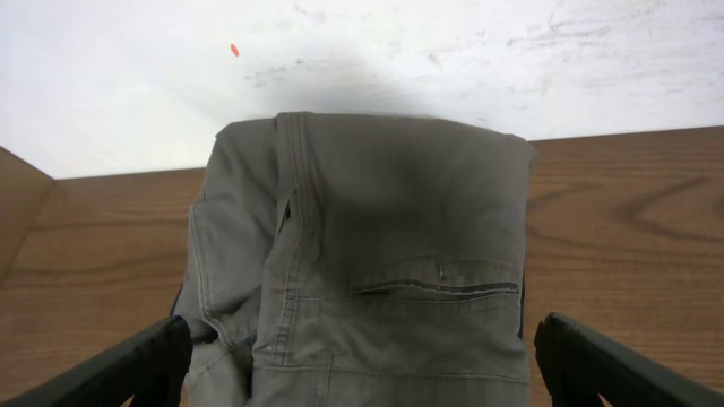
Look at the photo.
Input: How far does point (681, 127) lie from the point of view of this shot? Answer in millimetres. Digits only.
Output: 411
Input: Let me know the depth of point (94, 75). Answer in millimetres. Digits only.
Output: 358
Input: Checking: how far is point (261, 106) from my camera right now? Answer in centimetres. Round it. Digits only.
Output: 39
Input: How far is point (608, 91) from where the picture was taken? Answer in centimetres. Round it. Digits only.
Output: 37
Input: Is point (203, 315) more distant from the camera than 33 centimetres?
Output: No
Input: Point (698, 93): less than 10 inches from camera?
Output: No
